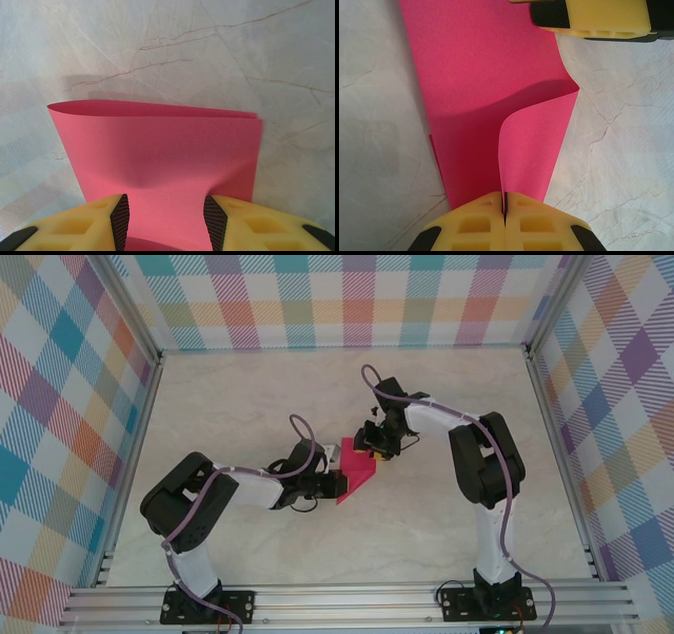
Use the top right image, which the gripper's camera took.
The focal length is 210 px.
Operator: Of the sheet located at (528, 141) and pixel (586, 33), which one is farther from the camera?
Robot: It would be pixel (586, 33).
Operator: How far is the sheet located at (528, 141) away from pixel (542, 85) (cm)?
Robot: The distance is about 3.5 centimetres.
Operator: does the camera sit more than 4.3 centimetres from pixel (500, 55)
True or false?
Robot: True
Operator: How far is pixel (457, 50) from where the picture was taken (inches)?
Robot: The depth is 3.4 inches.
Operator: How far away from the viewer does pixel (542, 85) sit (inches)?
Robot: About 4.6 inches from the camera.
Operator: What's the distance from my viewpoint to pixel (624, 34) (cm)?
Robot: Approximately 11.6 centimetres.
